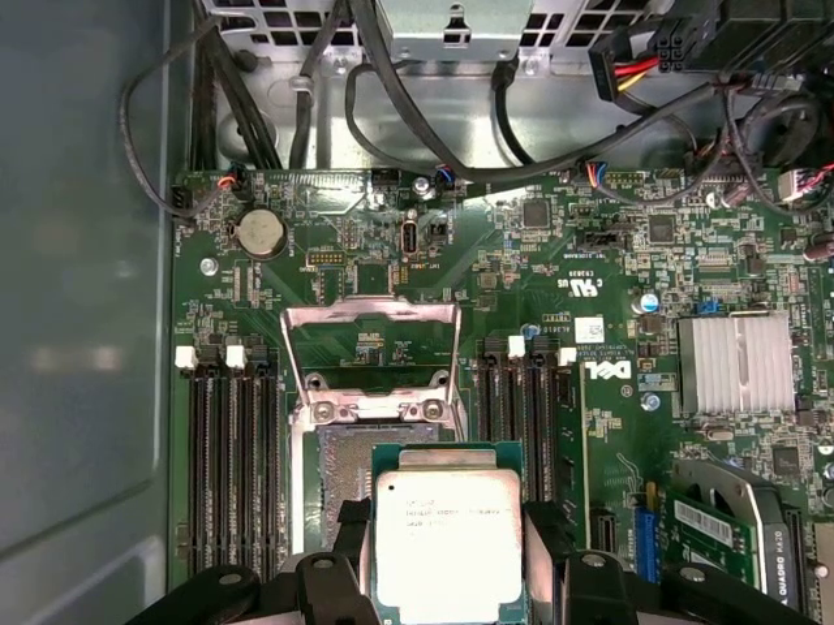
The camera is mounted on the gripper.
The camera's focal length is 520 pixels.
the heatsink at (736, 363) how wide 0.045 m
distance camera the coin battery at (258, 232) 0.225 m
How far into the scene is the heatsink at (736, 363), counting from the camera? 0.220 m
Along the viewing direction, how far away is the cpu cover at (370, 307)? 0.225 m
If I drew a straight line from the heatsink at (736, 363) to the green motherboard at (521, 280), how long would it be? 0.098 m
